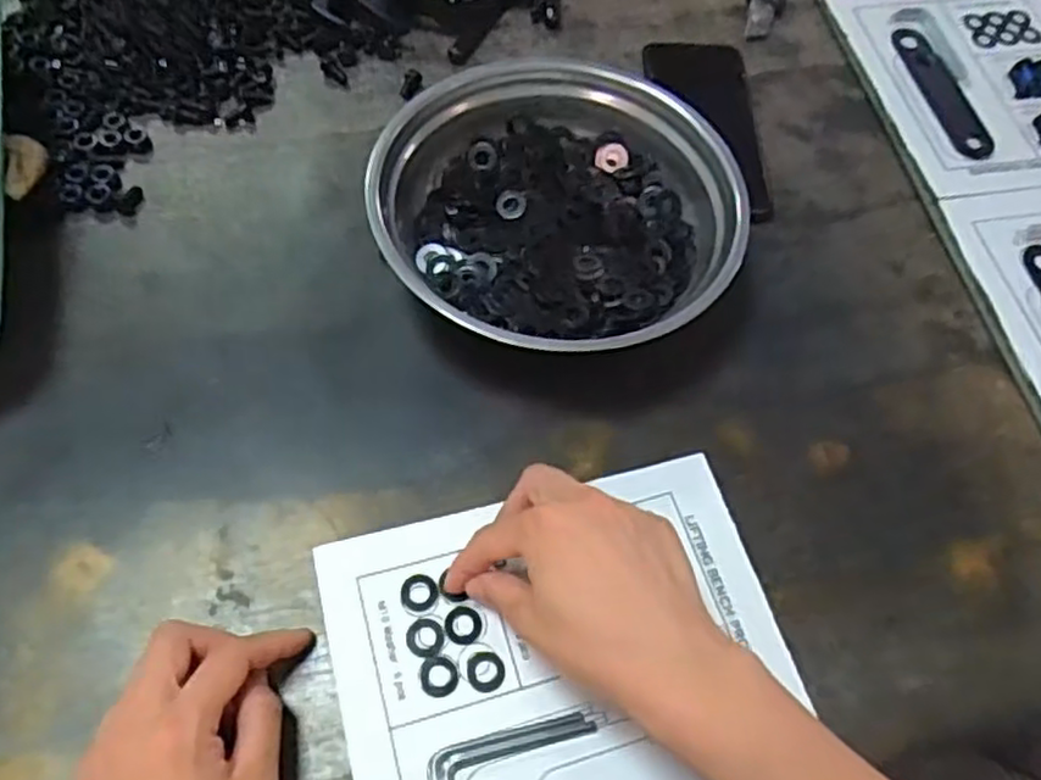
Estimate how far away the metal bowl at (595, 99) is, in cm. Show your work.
Opposite edges: (364, 205), (750, 205)
Real size ≈ 24.0 cm
Apparent size = 750 - 364 = 386 px
Focal length ≈ 820 px
Depth = focal length · real size / apparent size = 820 · 24.0 / 386 = 51.0 cm
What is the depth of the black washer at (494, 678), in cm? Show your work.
Opposite edges: (486, 651), (486, 693)
Real size ≈ 2.1 cm
Apparent size = 693 - 651 = 42 px
Depth = focal length · real size / apparent size = 820 · 2.1 / 42 = 41.0 cm
